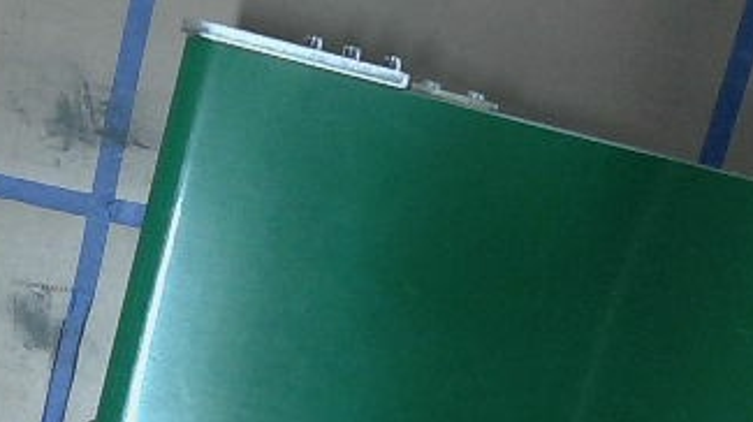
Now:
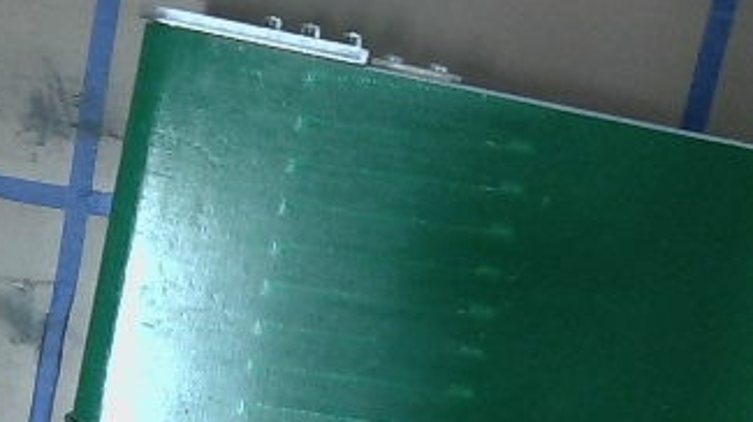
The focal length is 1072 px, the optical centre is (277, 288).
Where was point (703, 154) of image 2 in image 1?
[730, 191]
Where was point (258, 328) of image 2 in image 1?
[285, 345]
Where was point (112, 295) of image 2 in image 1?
[140, 306]
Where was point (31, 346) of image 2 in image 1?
[45, 352]
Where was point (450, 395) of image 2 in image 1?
[473, 418]
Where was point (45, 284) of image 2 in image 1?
[63, 290]
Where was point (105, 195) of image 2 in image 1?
[130, 205]
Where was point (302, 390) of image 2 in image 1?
[325, 409]
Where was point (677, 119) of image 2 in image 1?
[696, 153]
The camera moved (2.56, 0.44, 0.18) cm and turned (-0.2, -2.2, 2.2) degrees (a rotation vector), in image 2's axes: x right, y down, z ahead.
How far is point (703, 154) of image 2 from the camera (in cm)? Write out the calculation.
Same point in image 1: (730, 191)
Lens distortion: small
Without the rotation = (730, 191) rotated by (0.2, 2.2, -2.2) degrees = (775, 167)
Shift in x = 775 - 703 = 72 px
Pixels from centre = 775 - 277 = 498 px
Depth = (focal length × move right - pixels from centre × move ahead) / shift = (1072 × 2.56 - 498 × 0.18) / 72 = (2744.32 - 89.64) / 72 = 2654.68 / 72 = 36.9 cm
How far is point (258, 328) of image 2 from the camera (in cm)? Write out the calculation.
Same point in image 1: (285, 345)
Lens distortion: small
Without the rotation = (285, 345) rotated by (0.2, 2.2, -2.2) degrees = (328, 340)
Shift in x = 328 - 258 = 70 px
Pixels from centre = 328 - 277 = 51 px
Depth = (focal length × move right - pixels from centre × move ahead) / shift = (1072 × 2.56 - 51 × 0.18) / 70 = (2744.32 - 9.18) / 70 = 2735.14 / 70 = 39.1 cm
